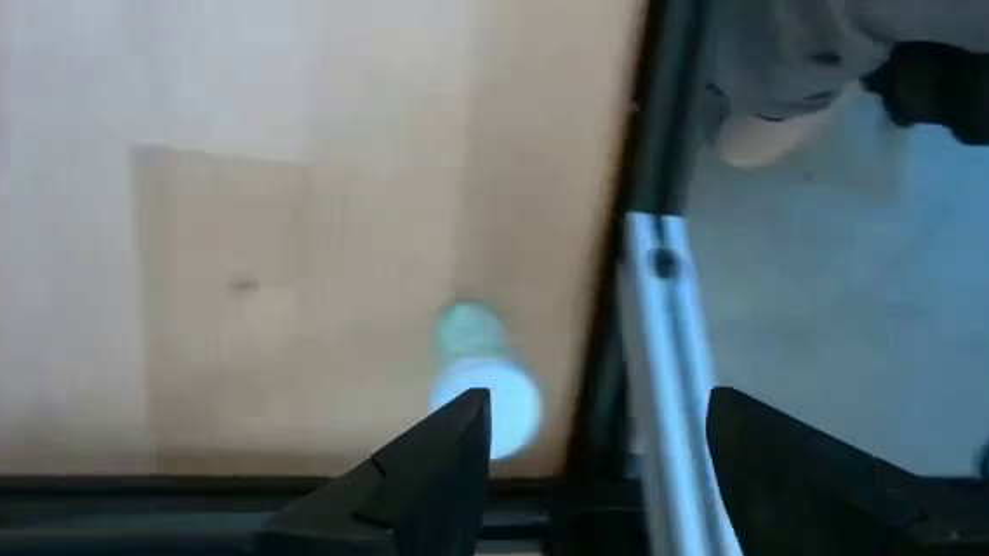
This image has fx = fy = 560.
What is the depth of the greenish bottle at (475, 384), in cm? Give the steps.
Actual size ~ 2.5 cm
Edges: (432, 410), (517, 360)
Size in pixels = sqrt((517 - 432)**2 + (410 - 360)**2) = 99 px
Distance from the camera = focal length * actual size / size in pixels = 560 * 2.5 / 99 = 14.1 cm
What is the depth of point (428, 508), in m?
0.07
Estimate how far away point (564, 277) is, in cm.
19.8
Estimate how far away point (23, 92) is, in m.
0.15
